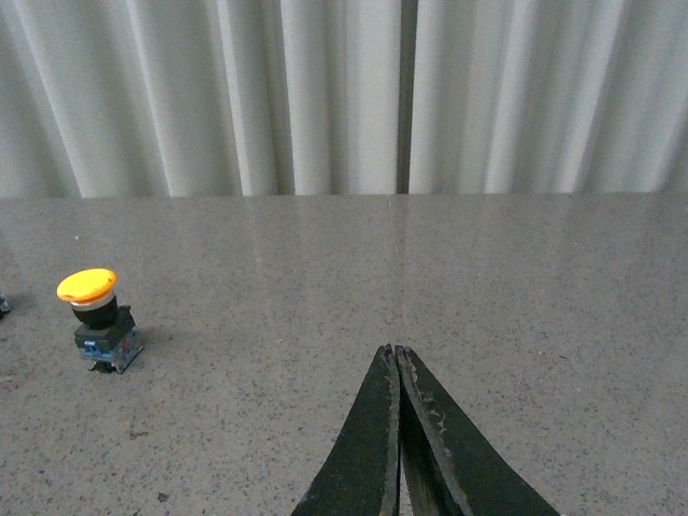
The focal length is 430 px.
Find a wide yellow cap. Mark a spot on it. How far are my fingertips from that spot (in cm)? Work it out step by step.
Where the fingertips would meet: at (378, 359), depth ≈ 10.0 cm
Wide yellow cap: at (89, 285), depth ≈ 30.5 cm
Ahead = object depth - fingertip depth = 30.5 - 10.0 = 20.5 cm
Right of the fingertips ≈ -19.1 cm
Down from the fingertips ≈ -0.6 cm
Total distance = sqrt(ahead^2 + right^2 + down^2) = sqrt(20.5^2 + (-19.1)^2 + (-0.6)^2) = 28.0 cm
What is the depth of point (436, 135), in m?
0.63
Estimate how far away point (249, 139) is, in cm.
63.1
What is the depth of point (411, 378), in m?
0.08
